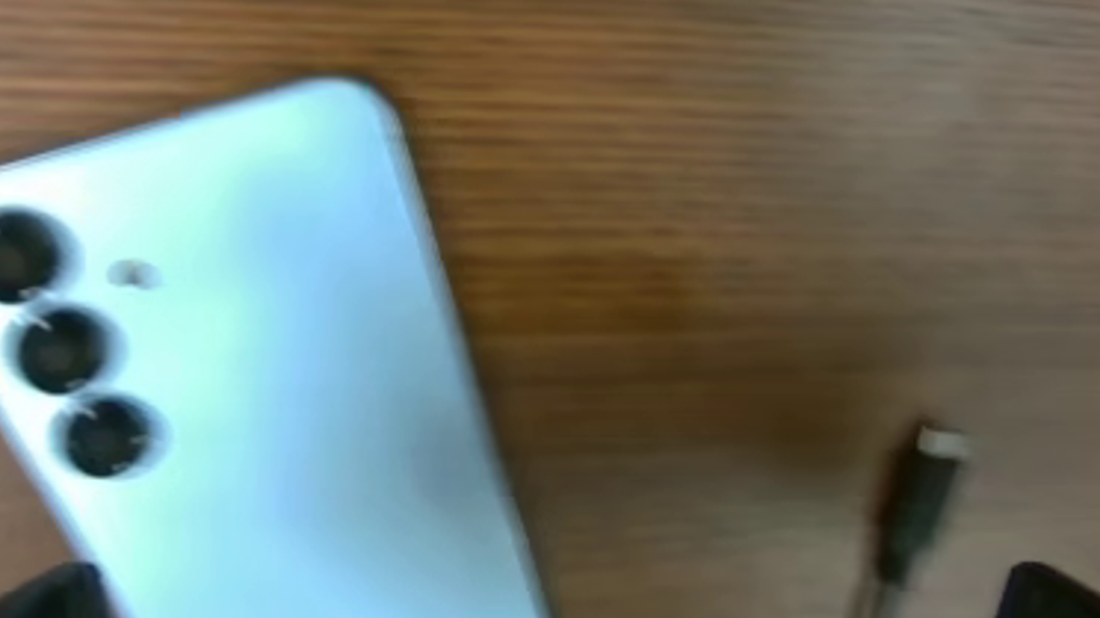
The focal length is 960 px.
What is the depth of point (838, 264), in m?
0.187
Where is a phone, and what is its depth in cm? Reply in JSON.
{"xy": [181, 276], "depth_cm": 14.7}
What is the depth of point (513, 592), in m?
0.191
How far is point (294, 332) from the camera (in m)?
0.156
